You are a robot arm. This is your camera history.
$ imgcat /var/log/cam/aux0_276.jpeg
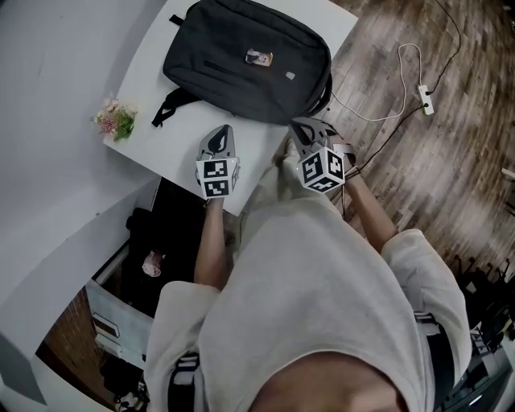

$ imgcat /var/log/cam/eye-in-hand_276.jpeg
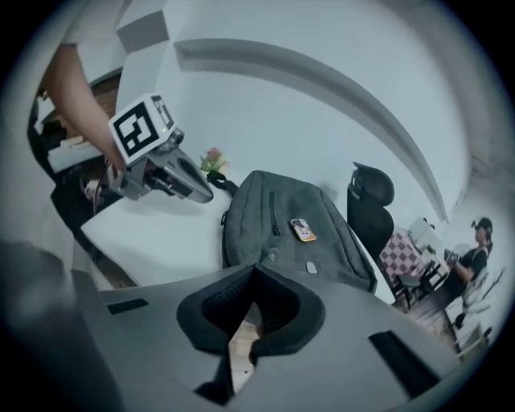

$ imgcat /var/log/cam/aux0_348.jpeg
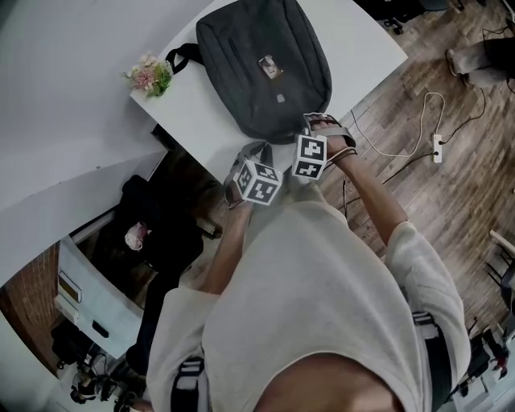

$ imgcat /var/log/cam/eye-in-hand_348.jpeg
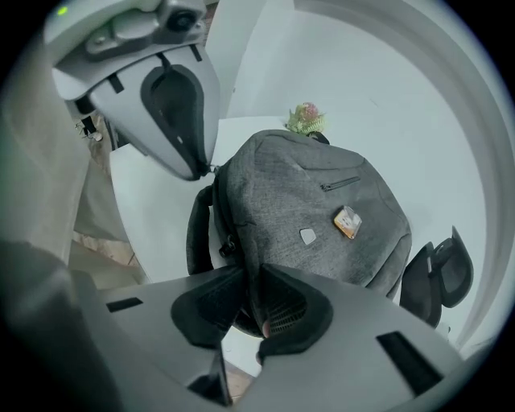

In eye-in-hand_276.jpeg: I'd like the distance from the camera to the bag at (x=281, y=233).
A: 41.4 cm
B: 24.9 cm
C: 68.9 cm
B
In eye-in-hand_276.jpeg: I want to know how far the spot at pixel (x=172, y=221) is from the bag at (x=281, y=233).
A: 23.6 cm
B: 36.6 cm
A
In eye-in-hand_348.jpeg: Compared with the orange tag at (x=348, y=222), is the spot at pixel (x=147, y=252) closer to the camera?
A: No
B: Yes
B
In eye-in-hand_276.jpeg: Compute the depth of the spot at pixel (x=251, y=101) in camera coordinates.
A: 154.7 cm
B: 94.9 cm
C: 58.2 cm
C
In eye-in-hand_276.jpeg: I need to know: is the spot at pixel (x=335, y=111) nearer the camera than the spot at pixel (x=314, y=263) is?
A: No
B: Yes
A
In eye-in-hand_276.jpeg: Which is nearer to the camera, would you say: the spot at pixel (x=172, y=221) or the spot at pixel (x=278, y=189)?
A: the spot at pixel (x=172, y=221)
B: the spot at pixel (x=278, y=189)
A
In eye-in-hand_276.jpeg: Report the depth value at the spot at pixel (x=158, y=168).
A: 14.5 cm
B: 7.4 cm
A
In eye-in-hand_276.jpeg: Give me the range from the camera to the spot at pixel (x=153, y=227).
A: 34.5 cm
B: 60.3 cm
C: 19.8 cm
C
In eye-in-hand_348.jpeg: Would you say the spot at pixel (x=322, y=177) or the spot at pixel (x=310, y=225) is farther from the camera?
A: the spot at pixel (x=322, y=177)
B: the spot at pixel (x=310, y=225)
A
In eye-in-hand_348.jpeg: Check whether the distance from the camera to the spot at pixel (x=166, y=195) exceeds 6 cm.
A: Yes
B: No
A
